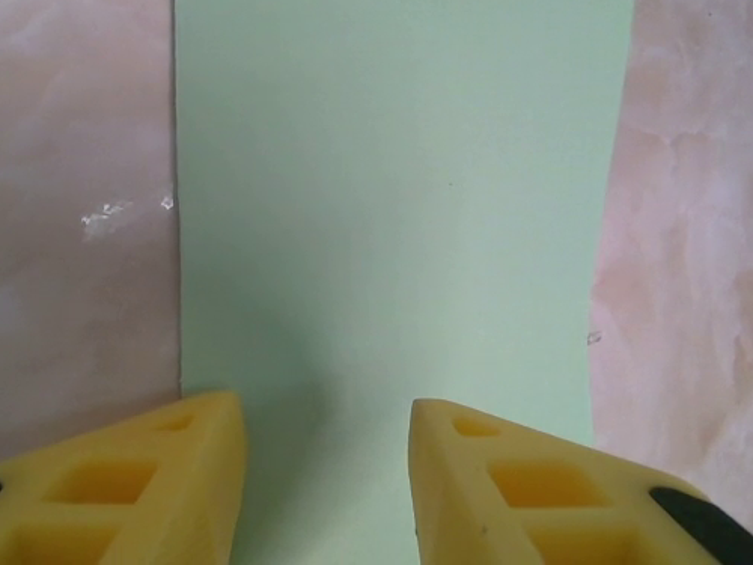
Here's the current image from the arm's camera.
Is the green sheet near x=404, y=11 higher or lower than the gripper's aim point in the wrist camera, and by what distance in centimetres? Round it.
6 up
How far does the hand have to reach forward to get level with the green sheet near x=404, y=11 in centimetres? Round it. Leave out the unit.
5
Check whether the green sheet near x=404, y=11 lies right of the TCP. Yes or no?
yes
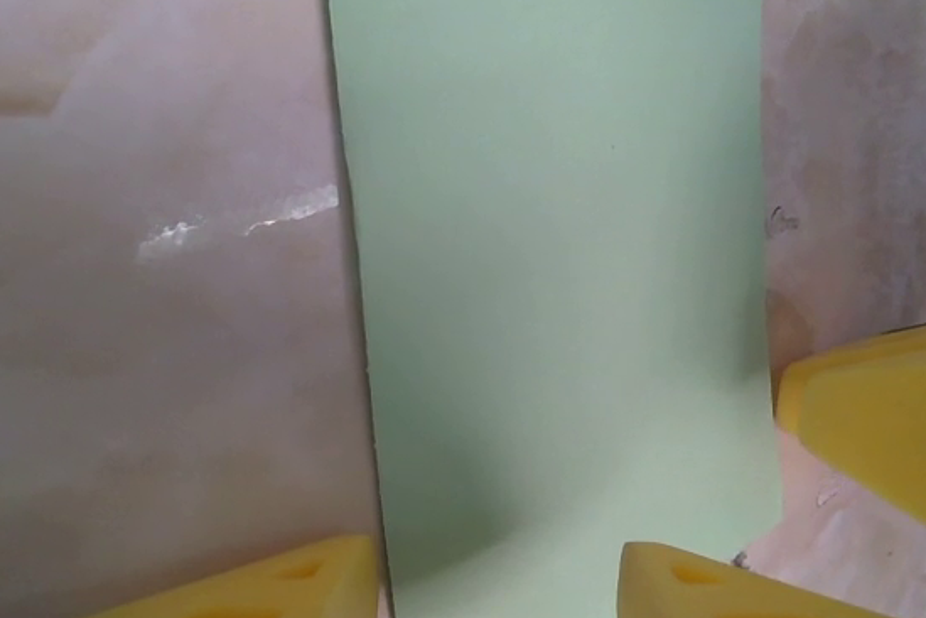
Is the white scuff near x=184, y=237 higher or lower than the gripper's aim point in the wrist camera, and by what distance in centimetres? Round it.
5 up
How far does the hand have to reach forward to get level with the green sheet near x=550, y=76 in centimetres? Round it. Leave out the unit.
5
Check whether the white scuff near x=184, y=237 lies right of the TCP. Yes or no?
no
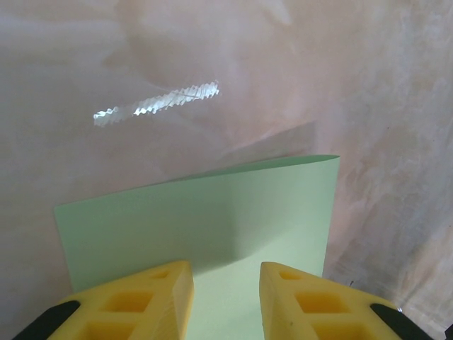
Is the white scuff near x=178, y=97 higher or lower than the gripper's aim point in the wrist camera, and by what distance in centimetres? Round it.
6 up
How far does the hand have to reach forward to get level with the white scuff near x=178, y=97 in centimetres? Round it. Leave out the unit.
1
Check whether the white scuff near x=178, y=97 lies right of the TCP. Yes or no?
no
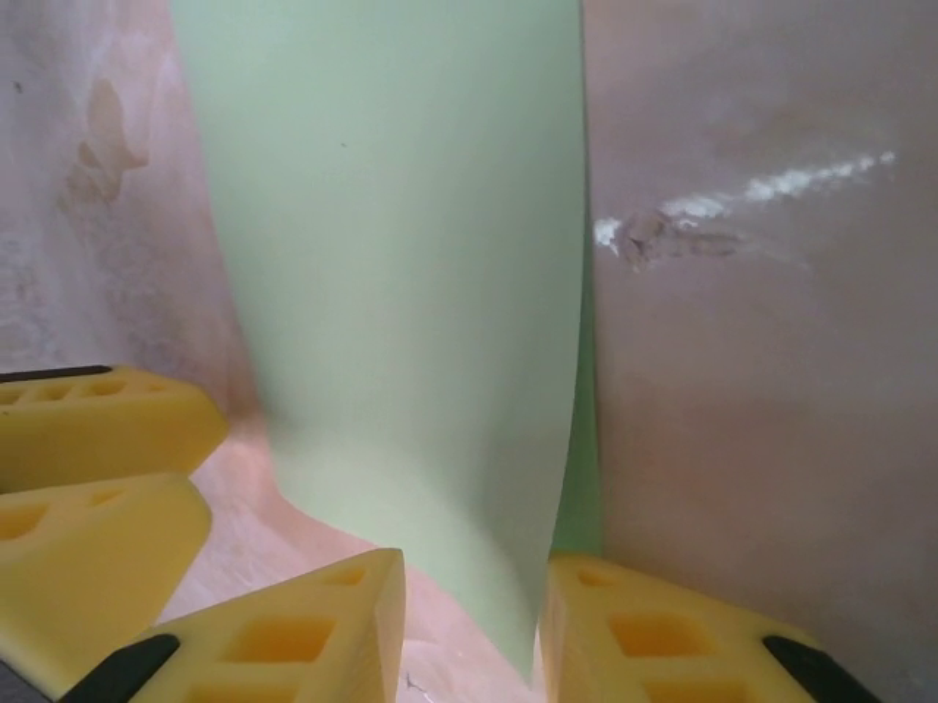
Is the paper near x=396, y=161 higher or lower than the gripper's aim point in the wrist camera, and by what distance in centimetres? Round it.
6 up
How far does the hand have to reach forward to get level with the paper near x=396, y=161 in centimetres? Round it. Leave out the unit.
3
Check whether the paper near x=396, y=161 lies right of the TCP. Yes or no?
no
